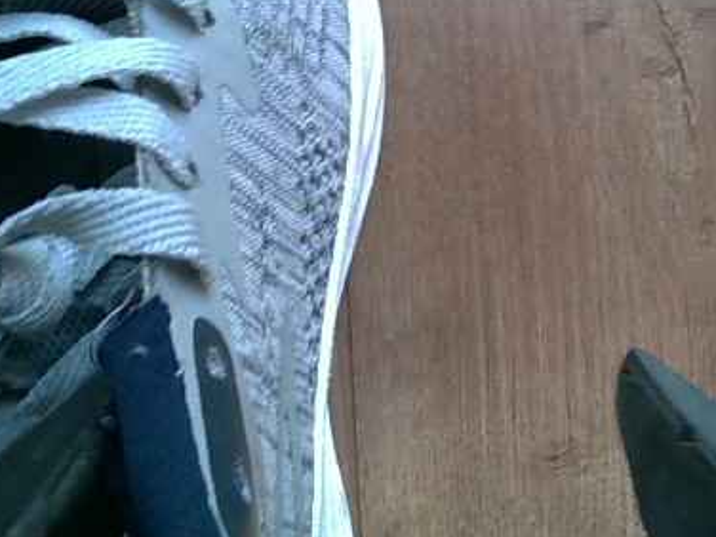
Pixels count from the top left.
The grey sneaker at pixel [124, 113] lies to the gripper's left.
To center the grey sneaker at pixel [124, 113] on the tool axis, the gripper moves 3.4 centimetres left and 3.0 centimetres up.
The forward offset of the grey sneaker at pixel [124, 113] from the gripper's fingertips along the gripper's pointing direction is 1.5 centimetres.
